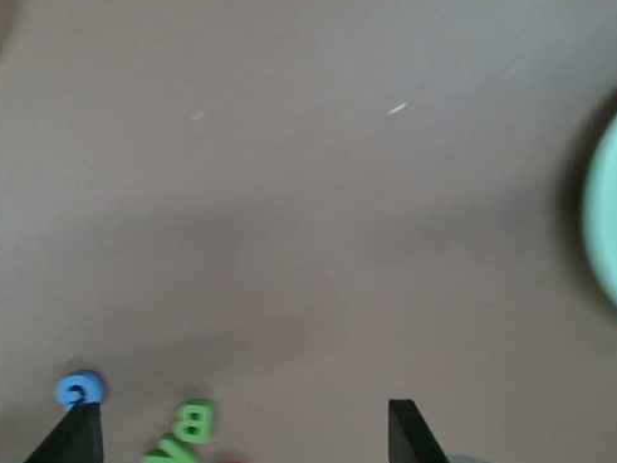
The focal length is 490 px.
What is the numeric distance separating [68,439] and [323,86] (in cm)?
26.6

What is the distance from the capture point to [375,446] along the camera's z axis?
0.376m

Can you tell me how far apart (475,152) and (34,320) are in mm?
340

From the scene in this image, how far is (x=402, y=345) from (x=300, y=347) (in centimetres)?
7.5

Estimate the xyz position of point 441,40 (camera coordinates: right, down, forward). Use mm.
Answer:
(87, -125, 325)

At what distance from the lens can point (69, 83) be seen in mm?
321

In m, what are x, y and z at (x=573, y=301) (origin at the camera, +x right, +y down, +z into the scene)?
(0.189, 0.050, 0.359)

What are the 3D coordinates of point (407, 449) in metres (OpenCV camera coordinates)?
(0.025, 0.056, 0.125)

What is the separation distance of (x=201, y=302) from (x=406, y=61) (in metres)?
0.219

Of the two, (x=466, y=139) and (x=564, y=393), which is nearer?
(x=466, y=139)

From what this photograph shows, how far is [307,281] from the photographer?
0.351 metres

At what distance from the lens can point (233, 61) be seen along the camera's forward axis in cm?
32.3

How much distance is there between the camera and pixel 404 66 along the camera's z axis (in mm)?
327

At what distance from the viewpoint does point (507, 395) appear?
37.1 centimetres

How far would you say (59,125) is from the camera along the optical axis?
1.068ft

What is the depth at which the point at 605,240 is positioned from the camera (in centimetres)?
34.3

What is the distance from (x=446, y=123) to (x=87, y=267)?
0.894 feet

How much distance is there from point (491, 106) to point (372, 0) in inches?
4.17

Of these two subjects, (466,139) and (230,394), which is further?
(230,394)

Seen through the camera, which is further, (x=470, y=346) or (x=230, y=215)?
(x=470, y=346)

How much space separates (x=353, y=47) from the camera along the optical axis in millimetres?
324
